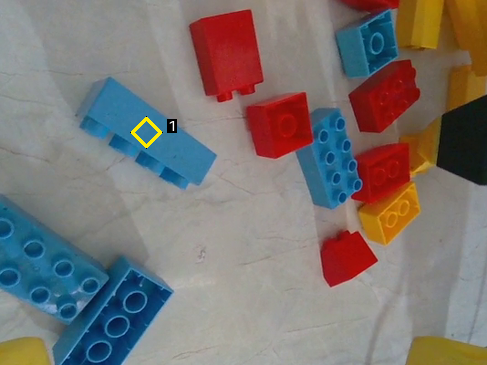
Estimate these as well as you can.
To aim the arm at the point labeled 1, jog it 3.6 cm left and 3.6 cm up.
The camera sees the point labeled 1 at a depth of 16.4 cm.
